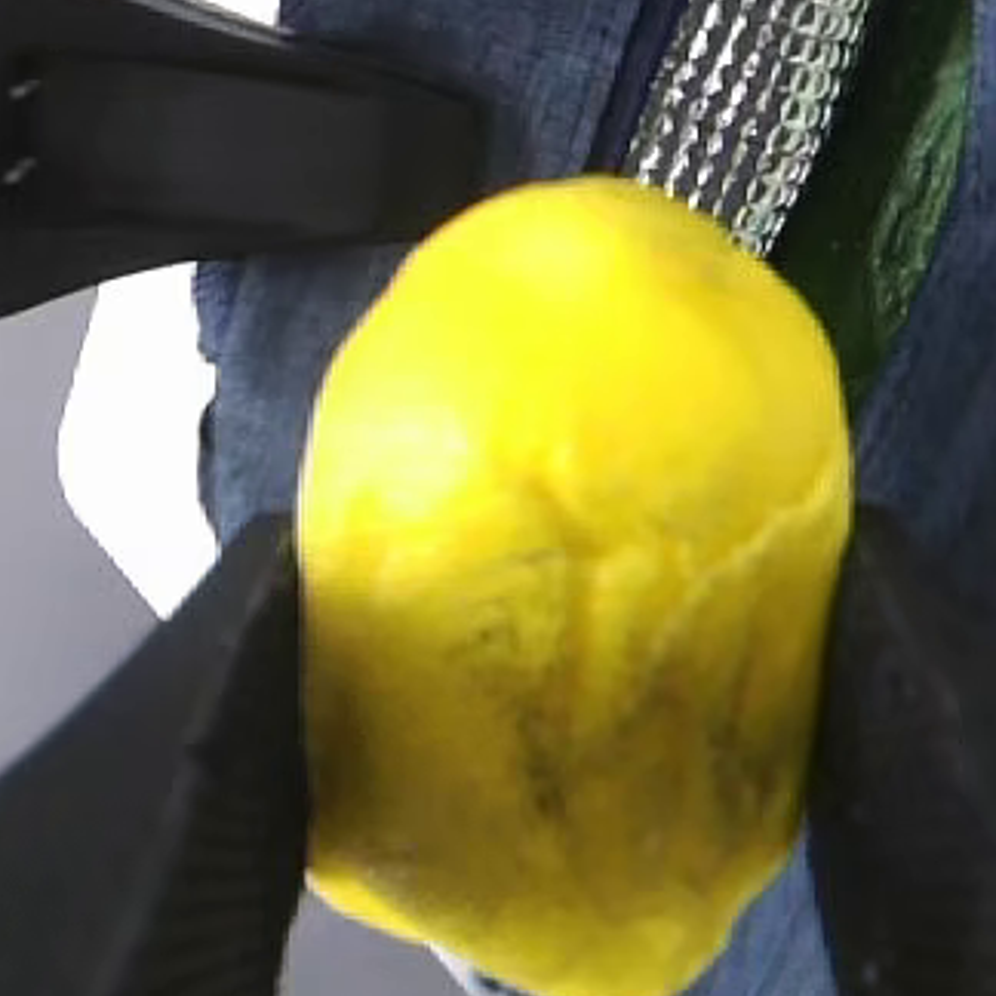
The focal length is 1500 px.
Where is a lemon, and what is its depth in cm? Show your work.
Position in the image: (576, 481)
Endpoints: (495, 976), (627, 185)
Size in the image = √((627 − 495)² + (976 − 185)²) = 802 px
Real size ≈ 6.0 cm
Depth = focal length × real size / size in the image = 1500 × 6.0 / 802 = 11.2 cm
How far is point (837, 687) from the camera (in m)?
0.102
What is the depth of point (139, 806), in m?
0.077
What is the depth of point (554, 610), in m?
0.104
